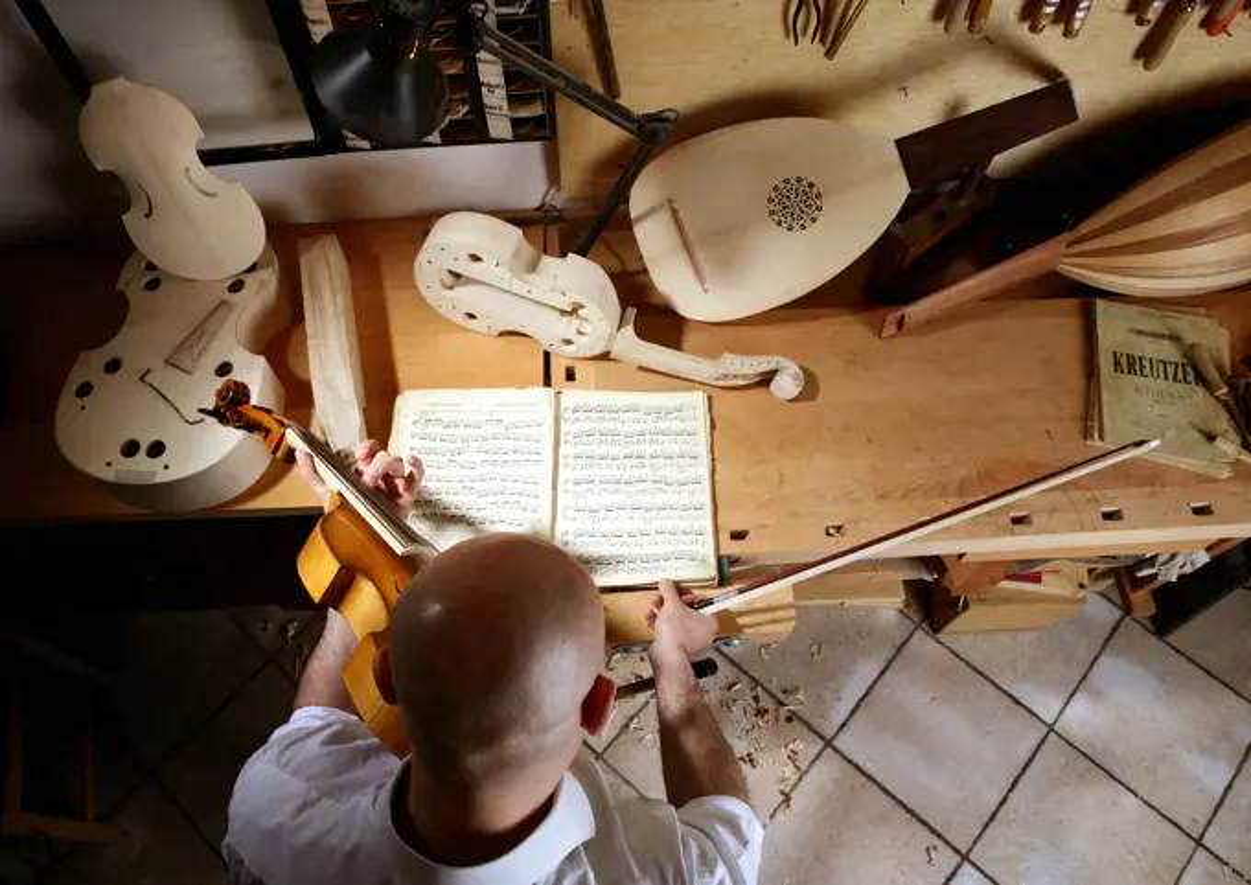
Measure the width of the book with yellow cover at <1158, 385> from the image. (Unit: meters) Probably around 0.24 m.
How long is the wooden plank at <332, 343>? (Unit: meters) around 0.32 m
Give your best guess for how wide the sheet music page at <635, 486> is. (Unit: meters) About 0.23 m.
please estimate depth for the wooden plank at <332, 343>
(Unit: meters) Looks like 1.74 m.
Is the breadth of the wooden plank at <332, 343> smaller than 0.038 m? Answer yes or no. No
